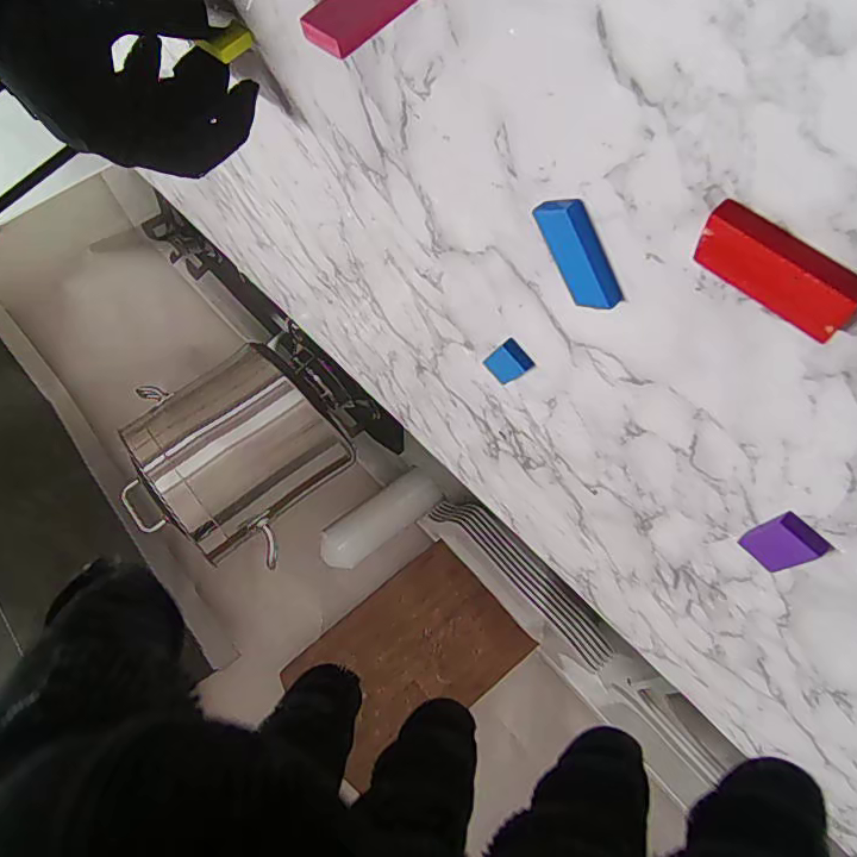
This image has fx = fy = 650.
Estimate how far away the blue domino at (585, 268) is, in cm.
24.6
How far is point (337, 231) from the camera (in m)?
0.46
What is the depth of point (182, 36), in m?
0.32
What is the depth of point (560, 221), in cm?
23.1
